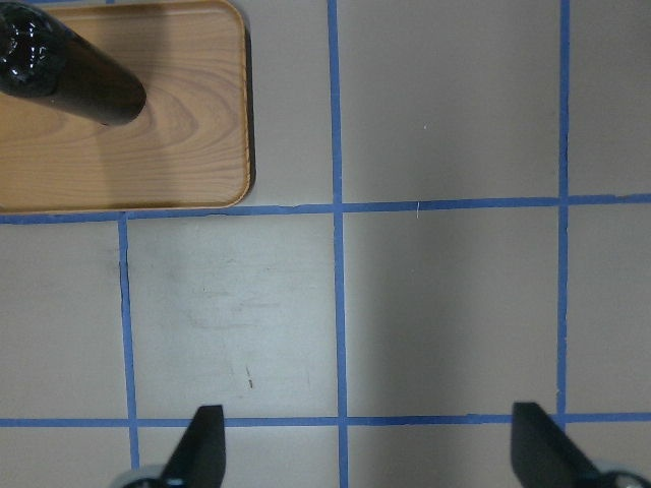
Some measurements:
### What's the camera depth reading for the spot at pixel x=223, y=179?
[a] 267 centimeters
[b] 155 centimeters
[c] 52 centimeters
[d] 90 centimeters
[c]

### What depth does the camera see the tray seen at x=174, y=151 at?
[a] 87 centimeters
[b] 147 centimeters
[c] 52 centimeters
[c]

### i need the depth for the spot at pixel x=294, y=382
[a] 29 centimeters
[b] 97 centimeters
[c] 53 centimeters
[c]

